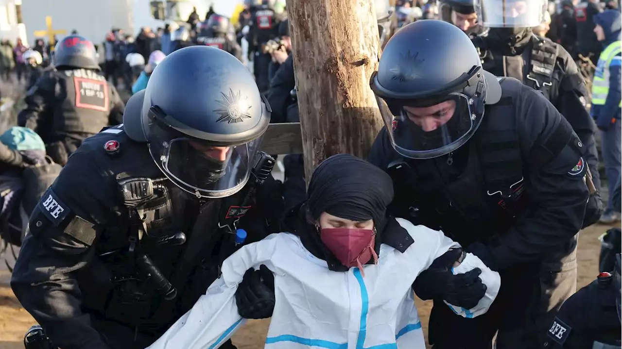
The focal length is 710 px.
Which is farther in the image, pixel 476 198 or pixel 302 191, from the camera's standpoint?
pixel 302 191

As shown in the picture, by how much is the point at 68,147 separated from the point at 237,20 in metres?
15.8

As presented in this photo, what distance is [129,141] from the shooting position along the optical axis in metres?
2.53

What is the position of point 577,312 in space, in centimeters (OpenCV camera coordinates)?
(95, 49, 252)

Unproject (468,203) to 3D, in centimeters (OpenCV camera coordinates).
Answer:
(58, 11, 262)

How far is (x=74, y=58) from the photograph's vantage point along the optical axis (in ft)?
19.1

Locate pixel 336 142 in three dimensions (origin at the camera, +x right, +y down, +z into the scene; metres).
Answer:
(0.11, -0.13, 2.97)

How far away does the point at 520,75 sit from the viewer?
4023 millimetres

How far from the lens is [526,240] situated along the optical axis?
2.61m

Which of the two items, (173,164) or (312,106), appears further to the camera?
(312,106)

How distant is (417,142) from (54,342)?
1.47 metres

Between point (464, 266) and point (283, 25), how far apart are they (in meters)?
8.38

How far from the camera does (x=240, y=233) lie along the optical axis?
2.72 m

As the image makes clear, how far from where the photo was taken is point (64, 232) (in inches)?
93.0

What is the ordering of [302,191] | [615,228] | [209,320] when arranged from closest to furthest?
[209,320] → [615,228] → [302,191]

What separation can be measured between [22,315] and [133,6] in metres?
24.9

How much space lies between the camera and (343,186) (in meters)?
2.22

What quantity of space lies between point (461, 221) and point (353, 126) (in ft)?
1.98

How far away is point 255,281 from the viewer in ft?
7.68

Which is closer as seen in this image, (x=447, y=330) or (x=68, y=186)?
(x=68, y=186)

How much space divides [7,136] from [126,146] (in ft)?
10.8

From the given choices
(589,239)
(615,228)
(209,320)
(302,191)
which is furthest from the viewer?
(589,239)

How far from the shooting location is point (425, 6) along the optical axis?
14.7 meters
